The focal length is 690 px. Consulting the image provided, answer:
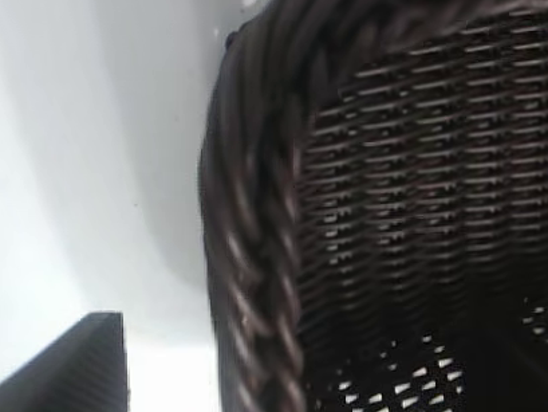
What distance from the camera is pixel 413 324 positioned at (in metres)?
0.26

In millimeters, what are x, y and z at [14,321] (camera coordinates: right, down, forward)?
(-80, 35, 218)

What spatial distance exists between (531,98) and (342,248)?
0.282ft

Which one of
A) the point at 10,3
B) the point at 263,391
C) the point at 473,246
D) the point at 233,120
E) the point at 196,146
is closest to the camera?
the point at 233,120

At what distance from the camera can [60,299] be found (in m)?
0.22

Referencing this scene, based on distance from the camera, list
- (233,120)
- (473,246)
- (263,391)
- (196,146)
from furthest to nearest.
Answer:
(473,246) > (196,146) > (263,391) > (233,120)

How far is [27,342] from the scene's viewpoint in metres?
0.22

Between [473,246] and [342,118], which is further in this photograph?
[473,246]

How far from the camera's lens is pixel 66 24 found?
0.19m

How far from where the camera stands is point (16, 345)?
22.2cm

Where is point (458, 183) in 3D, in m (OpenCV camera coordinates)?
(0.067, -0.008, 0.247)

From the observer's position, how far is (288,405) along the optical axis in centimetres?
12.8

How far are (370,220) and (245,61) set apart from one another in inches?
5.68

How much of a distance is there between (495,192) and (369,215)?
5.1cm

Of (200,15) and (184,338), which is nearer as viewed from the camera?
(200,15)

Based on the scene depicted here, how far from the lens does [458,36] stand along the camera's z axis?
0.23 metres

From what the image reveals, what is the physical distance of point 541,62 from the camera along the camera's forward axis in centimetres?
23.9

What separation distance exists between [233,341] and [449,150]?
14.5 cm

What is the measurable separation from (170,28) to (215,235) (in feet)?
0.34

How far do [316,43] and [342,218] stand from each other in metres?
0.14

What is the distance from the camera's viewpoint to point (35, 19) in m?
0.19

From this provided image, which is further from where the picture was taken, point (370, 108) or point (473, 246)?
point (473, 246)

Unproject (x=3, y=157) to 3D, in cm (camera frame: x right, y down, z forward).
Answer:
(-7.6, -1.4, 19.8)
